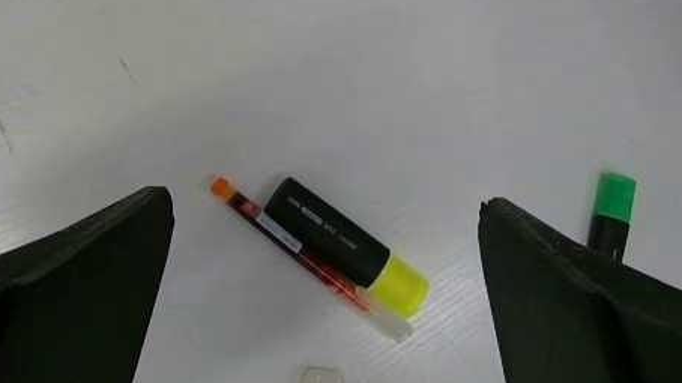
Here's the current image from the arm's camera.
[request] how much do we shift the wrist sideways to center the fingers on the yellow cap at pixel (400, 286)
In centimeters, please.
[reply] Right: 3.6 centimeters
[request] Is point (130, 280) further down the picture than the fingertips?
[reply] Yes
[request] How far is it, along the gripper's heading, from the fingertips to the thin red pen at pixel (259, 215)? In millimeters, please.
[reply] 86 millimeters
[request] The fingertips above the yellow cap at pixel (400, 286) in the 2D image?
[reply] Yes
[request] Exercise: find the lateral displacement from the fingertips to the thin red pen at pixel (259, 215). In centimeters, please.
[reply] Left: 4.1 centimeters
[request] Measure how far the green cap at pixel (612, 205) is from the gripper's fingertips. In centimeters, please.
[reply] 32.5 centimeters
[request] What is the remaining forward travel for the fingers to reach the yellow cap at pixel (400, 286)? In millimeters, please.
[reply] 67 millimeters
